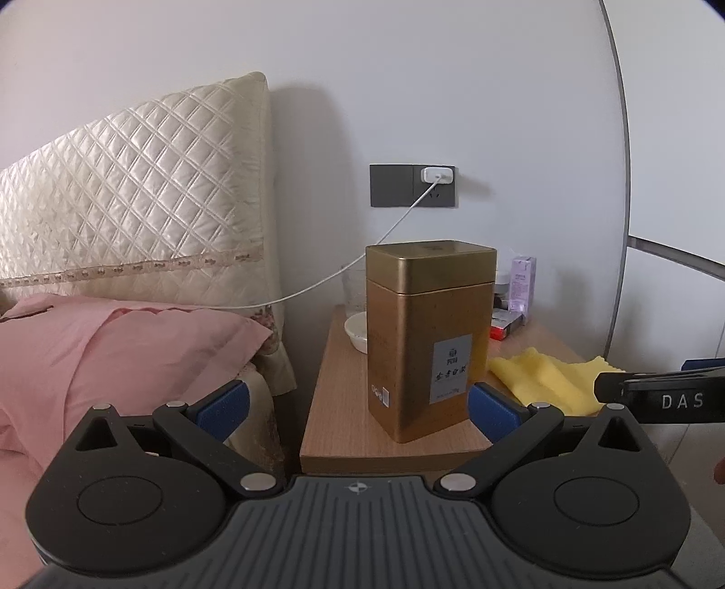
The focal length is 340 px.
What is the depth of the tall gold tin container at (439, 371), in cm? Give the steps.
Physical size ~ 12.3 cm
Opposite edges: (368, 342), (488, 340)
Size in pixels = sqrt((488 - 368)**2 + (342 - 340)**2) = 120 px
Distance = focal length * physical size / size in pixels = 340 * 12.3 / 120 = 34.9 cm
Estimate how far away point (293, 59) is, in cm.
58.1
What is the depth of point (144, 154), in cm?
49.8
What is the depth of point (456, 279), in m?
0.300
